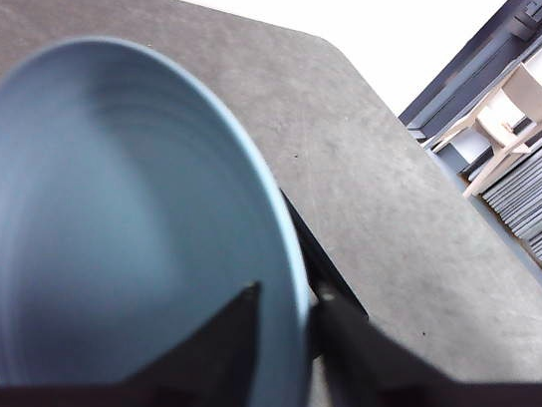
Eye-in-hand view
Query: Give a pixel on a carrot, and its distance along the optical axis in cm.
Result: Can't see any carrot
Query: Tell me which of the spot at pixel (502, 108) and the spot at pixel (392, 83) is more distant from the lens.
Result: The spot at pixel (502, 108)
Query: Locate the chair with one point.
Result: (509, 107)
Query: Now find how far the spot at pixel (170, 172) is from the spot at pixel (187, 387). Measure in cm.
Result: 9.2 centimeters
